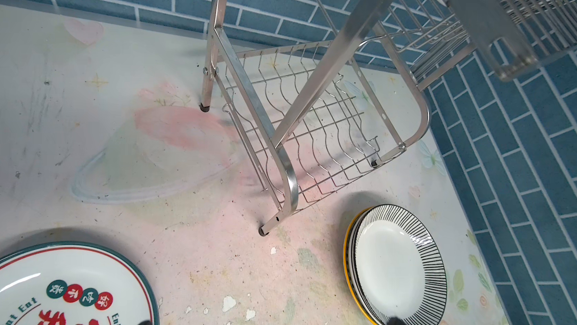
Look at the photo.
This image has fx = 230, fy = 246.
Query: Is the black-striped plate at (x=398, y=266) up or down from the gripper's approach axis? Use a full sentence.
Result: For pointing at the black-striped plate at (x=398, y=266), the required vertical shift in the gripper's frame is down.
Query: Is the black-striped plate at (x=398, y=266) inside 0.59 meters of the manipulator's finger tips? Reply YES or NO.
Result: YES
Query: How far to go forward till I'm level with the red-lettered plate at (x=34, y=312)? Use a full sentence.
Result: Moving straight along its axis, the tool tip reaches the level of the red-lettered plate at (x=34, y=312) after 0.106 meters.
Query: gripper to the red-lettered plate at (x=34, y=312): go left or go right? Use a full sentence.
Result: The side of the gripper that the red-lettered plate at (x=34, y=312) is on is the left.
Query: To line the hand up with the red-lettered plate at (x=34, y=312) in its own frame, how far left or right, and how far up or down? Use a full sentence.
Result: Aligning the claw with the red-lettered plate at (x=34, y=312) in the end effector's frame takes 0.253 meters to the left and 0.134 meters down.
